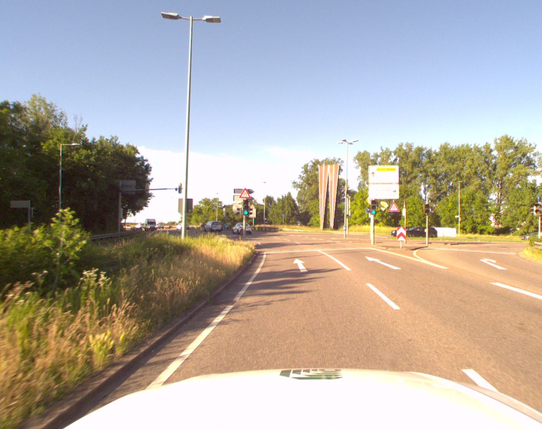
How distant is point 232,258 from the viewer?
14.0m

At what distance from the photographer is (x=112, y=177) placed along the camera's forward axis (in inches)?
1828

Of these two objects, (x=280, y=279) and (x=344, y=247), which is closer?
(x=280, y=279)

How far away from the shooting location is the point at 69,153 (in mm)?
37364

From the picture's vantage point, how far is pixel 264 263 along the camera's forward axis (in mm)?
16015

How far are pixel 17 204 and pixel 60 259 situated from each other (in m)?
23.3

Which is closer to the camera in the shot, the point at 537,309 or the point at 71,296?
the point at 71,296

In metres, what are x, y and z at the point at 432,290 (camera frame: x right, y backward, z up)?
(3.72, -8.23, -1.73)

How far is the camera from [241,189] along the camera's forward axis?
27.2 meters

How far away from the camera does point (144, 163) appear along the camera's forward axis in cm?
6087

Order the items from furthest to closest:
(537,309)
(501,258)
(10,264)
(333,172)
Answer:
(333,172)
(501,258)
(537,309)
(10,264)

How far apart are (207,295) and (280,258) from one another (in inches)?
414

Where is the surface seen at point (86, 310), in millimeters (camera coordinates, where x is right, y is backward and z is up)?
(-2519, -5403, -1317)

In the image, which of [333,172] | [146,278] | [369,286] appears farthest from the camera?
[333,172]

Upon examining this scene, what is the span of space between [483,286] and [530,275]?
350cm

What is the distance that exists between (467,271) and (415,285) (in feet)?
11.6

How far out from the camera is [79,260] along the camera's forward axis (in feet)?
23.0

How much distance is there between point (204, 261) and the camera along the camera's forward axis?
10.0 m

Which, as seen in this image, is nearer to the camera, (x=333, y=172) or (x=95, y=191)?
(x=95, y=191)

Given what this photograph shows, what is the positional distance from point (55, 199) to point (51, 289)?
4068 centimetres

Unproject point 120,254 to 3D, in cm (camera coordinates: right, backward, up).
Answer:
(-342, -898, -92)

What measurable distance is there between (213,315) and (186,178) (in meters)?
9.91

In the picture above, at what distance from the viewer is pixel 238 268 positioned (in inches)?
523
